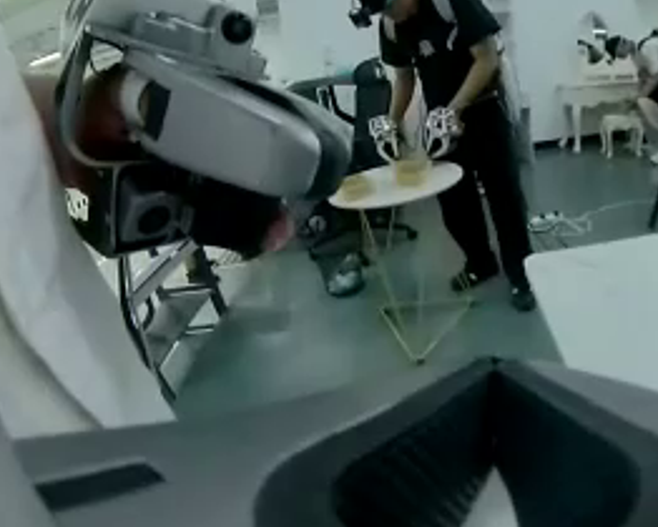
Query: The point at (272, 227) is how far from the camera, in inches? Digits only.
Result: 7.8
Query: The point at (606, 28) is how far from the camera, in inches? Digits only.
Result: 106.3
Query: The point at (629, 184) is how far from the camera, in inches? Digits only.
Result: 86.8
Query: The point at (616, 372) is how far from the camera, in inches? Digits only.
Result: 12.1
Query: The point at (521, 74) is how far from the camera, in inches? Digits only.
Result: 117.4
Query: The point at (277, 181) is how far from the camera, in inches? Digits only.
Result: 5.1
